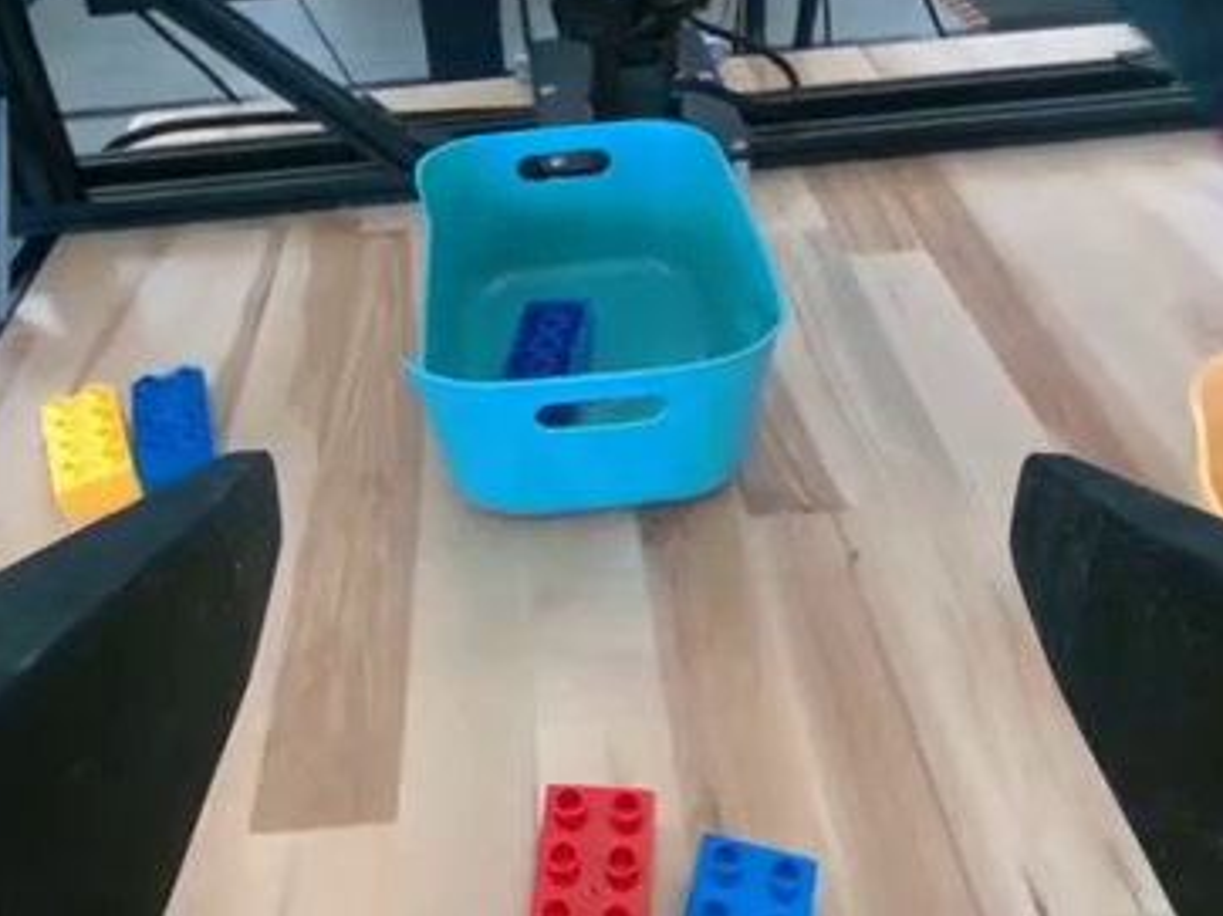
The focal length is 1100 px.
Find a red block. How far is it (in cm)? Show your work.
Pixel: (596, 819)
Edge pixels: (537, 850), (648, 856)
Apparent size = sqrt((648 - 537)**2 + (856 - 850)**2) = 111 px
True size ~ 3.2 cm
Distance = focal length * true size / apparent size = 1100 * 3.2 / 111 = 31.7 cm
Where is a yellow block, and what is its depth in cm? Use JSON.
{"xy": [86, 434], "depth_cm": 46.8}
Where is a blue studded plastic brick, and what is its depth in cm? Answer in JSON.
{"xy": [170, 397], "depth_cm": 48.6}
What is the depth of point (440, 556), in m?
0.430
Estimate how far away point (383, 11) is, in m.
1.053
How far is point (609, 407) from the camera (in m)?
0.445
